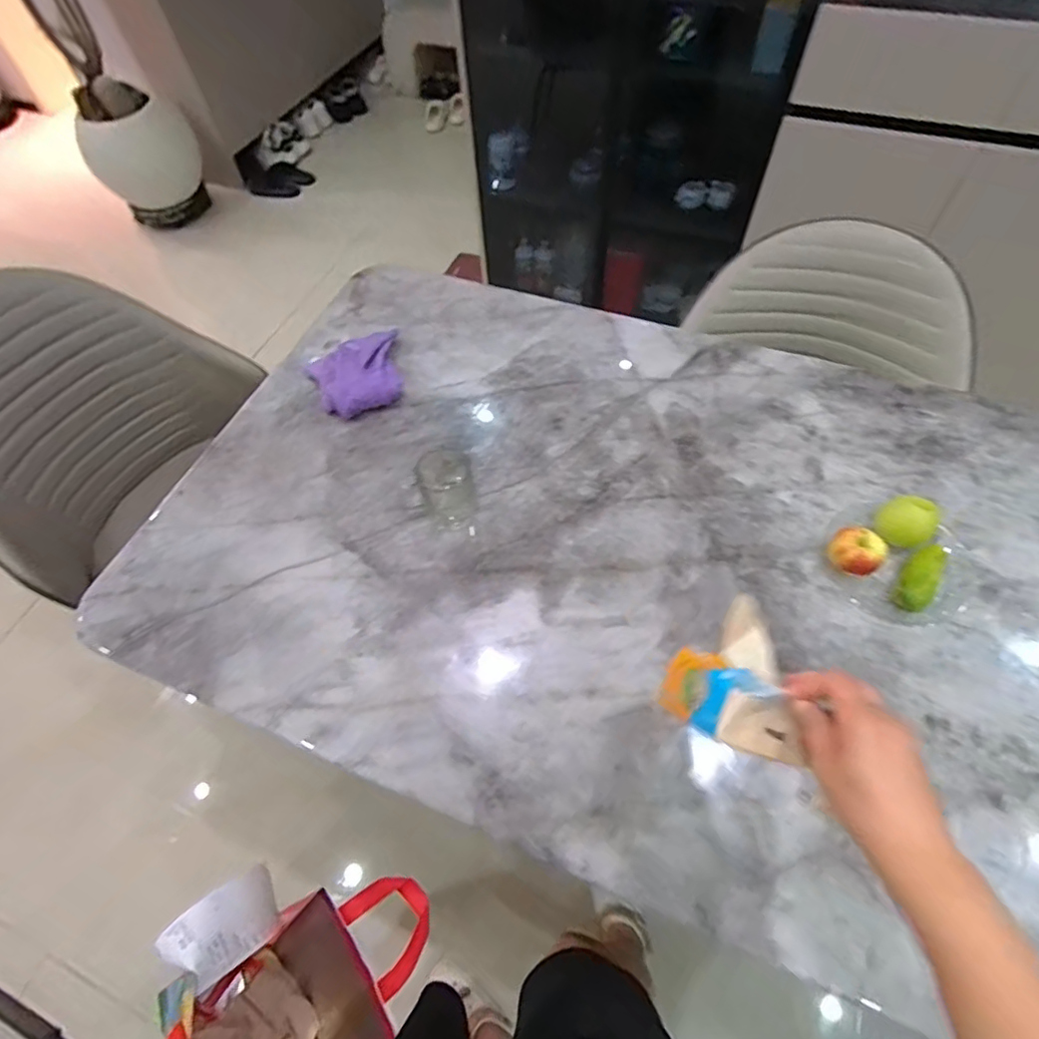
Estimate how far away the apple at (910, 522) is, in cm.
79.5
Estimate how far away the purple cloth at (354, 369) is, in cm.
98.6
